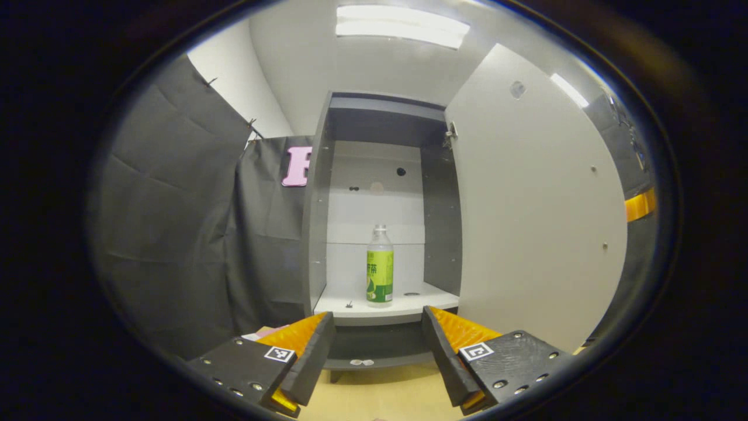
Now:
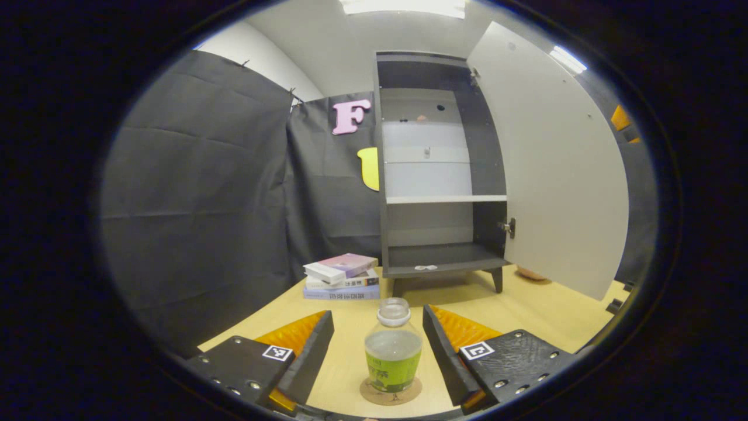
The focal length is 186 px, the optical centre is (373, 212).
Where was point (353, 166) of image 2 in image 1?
[298, 228]
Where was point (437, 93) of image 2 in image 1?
[400, 151]
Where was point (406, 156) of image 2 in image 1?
[350, 235]
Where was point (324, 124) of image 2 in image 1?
[275, 170]
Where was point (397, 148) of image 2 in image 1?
[342, 224]
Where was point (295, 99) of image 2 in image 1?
[254, 133]
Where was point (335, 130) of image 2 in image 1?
[285, 180]
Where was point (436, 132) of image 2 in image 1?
[390, 205]
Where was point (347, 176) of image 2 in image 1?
[290, 239]
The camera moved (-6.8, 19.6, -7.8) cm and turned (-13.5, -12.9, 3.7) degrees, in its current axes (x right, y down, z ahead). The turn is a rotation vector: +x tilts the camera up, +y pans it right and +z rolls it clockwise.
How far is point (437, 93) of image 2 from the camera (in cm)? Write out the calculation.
In image 1: (400, 151)
Lens distortion: too large to triangulate
Estimated depth ~ 70.7 cm
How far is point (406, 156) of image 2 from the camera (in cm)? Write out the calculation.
In image 1: (350, 235)
Lens distortion: too large to triangulate
Estimated depth ~ 73.7 cm
